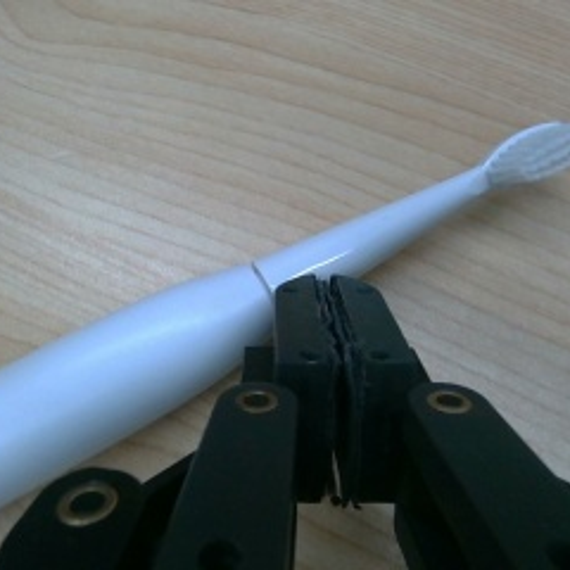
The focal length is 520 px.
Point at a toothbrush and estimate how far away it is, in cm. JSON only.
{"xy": [134, 345], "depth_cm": 9.2}
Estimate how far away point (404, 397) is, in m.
0.073
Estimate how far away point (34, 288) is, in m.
0.129
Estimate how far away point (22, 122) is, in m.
0.148
